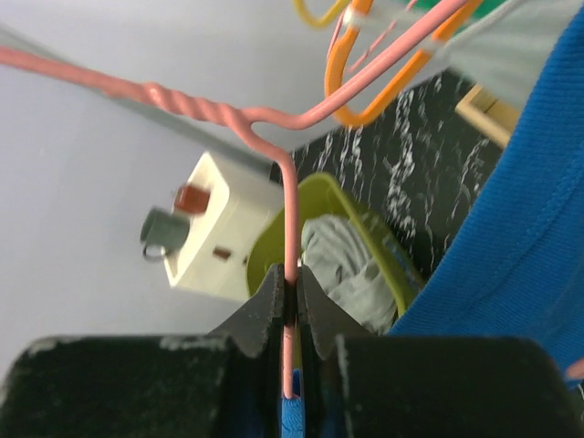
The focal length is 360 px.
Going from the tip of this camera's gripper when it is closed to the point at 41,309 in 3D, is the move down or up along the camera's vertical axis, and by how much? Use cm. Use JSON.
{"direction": "down", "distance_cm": 16.2}

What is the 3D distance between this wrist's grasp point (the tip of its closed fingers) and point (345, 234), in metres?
0.455

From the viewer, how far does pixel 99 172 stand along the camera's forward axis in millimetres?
863

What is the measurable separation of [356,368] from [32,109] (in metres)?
1.019

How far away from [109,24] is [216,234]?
0.484m

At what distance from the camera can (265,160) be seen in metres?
1.181

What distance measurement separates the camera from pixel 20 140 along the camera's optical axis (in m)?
0.777

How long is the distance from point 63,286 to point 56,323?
7.7 centimetres

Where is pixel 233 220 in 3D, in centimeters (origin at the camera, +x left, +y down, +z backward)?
(12.9, -0.5, -74.3)

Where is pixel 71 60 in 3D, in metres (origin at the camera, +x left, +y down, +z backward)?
(0.533, -0.386, -0.840)

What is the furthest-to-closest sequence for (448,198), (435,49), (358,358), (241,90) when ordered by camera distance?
(241,90) → (448,198) → (435,49) → (358,358)

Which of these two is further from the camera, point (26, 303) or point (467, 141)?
point (26, 303)

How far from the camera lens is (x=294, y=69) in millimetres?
779

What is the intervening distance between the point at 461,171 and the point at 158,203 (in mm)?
725

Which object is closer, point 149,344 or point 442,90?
point 149,344

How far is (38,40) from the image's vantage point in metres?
0.794

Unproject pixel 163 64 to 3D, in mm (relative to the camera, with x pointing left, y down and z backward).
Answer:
(303, -364, -814)

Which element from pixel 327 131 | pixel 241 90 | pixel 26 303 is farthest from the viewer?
pixel 327 131

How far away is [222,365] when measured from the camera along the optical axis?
0.032 metres

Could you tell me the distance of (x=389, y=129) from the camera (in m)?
0.792

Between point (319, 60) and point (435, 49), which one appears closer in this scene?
point (435, 49)

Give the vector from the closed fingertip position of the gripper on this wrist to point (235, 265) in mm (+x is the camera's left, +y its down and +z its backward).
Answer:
(134, 76, -663)

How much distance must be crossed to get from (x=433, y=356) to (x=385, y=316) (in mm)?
533

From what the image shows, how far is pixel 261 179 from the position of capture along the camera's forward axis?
0.887 m

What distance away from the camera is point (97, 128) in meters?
0.882

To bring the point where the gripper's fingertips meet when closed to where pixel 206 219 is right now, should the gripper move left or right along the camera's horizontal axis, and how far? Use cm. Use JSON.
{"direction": "left", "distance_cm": 19.4}

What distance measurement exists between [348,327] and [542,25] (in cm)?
28.0
